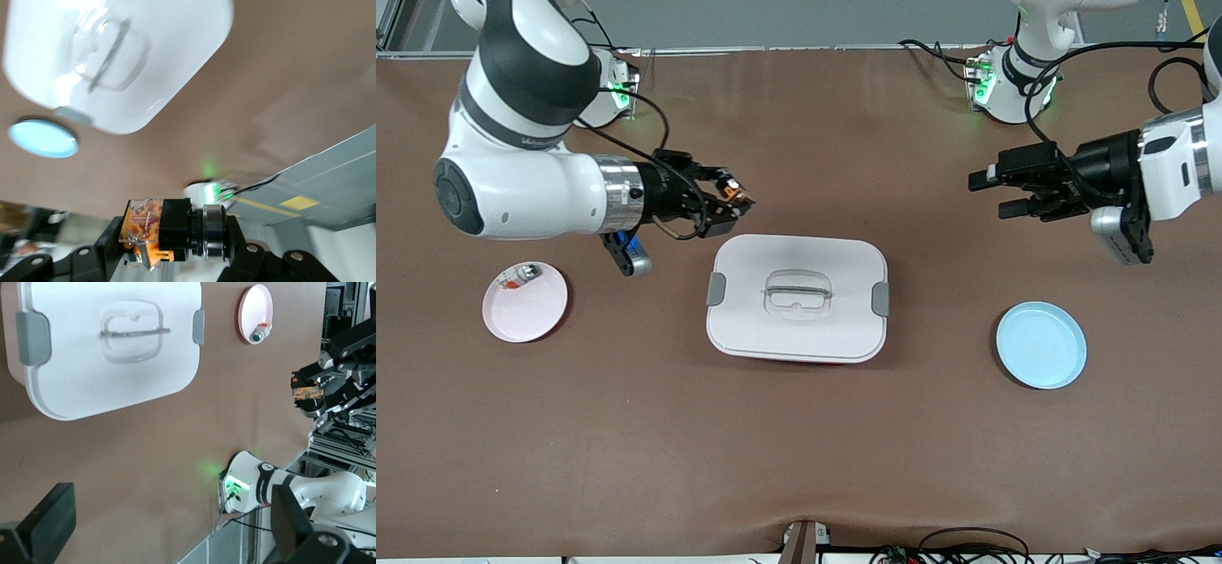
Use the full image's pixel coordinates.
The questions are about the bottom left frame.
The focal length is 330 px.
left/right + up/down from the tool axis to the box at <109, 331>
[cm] left: 11.2, then up: 10.0
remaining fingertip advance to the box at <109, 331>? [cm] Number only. 32.8
